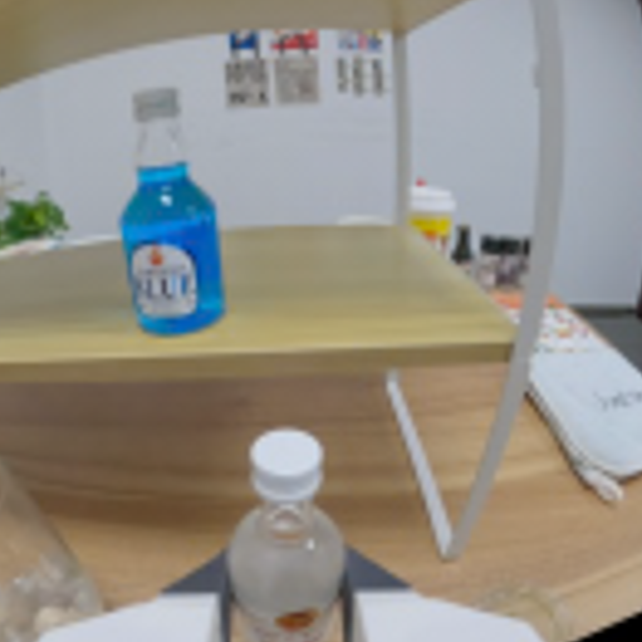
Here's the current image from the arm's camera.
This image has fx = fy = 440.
Given point column 61, row 183 and point column 526, row 296, return the one closer to the camera. -> Point column 526, row 296.
Tell me the distance from the camera to point column 330, row 149. -> 182.6 cm.
does point column 164, row 213 sit closer to the lens than point column 497, row 595 does
Answer yes or no. -> Yes.
